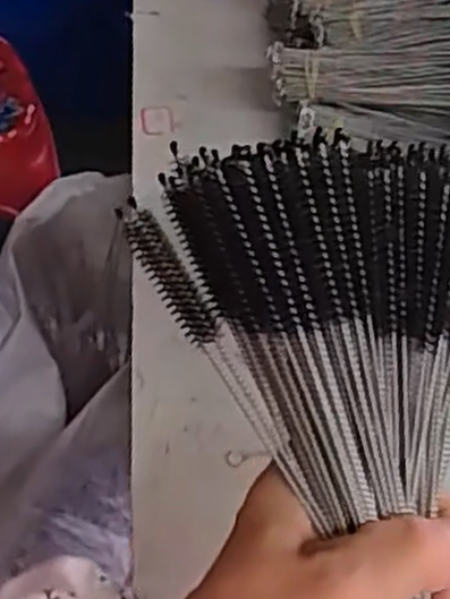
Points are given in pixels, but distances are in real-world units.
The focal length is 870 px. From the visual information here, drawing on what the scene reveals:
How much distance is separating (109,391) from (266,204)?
483 millimetres

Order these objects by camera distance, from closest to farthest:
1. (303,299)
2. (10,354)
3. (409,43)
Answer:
(303,299) < (409,43) < (10,354)

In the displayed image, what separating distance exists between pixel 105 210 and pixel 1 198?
0.21 metres

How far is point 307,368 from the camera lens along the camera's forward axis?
0.838 feet

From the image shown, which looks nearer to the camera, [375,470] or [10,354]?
[375,470]

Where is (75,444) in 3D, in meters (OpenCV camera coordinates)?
(-0.114, 0.112, 0.697)

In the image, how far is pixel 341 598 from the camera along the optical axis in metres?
0.24

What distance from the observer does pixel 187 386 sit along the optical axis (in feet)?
1.66

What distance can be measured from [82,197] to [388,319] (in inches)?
26.33

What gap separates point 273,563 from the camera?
254mm

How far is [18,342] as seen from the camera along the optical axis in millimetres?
790

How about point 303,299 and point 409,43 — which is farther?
point 409,43

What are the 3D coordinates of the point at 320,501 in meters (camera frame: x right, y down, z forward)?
(0.029, 0.061, 0.266)

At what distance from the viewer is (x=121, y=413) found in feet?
2.29

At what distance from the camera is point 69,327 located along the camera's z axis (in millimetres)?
866

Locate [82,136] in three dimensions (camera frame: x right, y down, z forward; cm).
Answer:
(-26.2, -30.4, 164.2)

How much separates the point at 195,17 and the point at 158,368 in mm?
445

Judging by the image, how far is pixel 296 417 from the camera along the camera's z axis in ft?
0.86

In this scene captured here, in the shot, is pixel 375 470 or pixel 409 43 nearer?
pixel 375 470

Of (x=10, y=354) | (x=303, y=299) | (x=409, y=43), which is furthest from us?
(x=10, y=354)

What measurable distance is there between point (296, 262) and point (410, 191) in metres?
0.04

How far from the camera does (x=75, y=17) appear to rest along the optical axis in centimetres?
154.5
